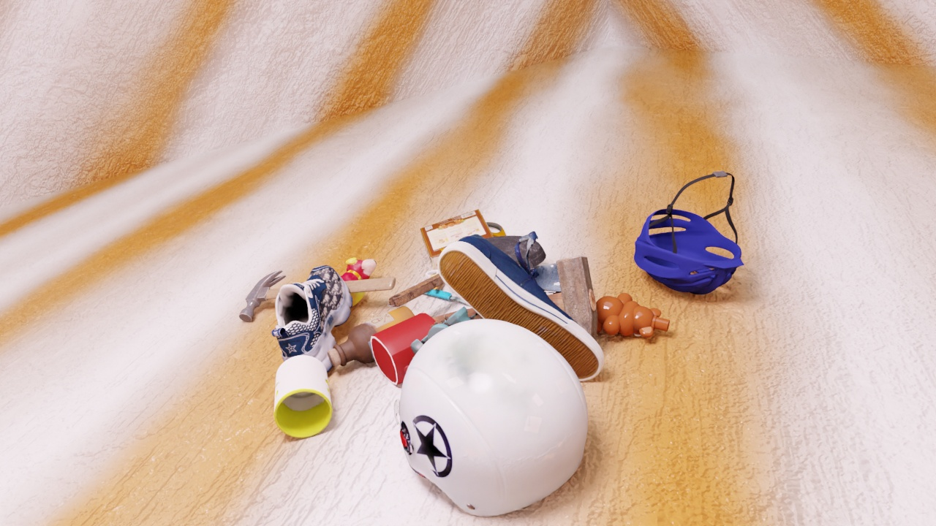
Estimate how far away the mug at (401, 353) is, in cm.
107.7
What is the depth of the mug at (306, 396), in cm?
101.5
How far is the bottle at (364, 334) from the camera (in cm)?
114.0
